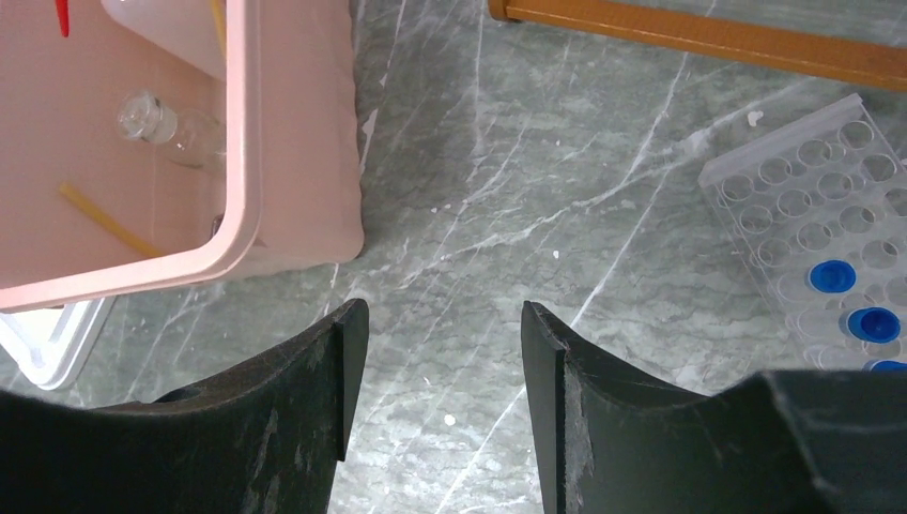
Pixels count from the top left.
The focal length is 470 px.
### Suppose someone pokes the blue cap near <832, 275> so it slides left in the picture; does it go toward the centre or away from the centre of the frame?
Toward the centre.

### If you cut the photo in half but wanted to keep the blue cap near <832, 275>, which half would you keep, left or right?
Right.

